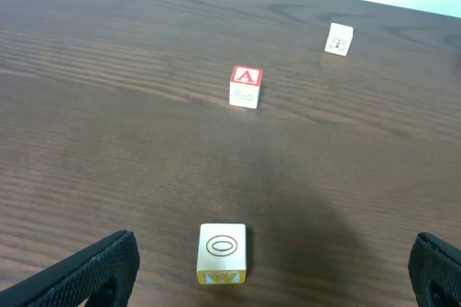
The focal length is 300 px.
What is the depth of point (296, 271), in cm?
21.2
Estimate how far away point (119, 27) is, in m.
0.385
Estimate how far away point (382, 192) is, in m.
0.267
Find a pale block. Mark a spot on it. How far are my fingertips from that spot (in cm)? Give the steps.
Where the fingertips would meet: pixel (268, 248), depth: about 9.5 cm
Pale block: pixel (339, 38), depth: about 39.4 cm
Ahead = object depth - fingertip depth = 39.4 - 9.5 = 29.9 cm
Right of the fingertips: about 9.1 cm
Down from the fingertips: about -17.3 cm
Distance = sqrt(ahead^2 + right^2 + down^2) = sqrt(29.9^2 + 9.1^2 + (-17.3)^2) = 35.7 cm
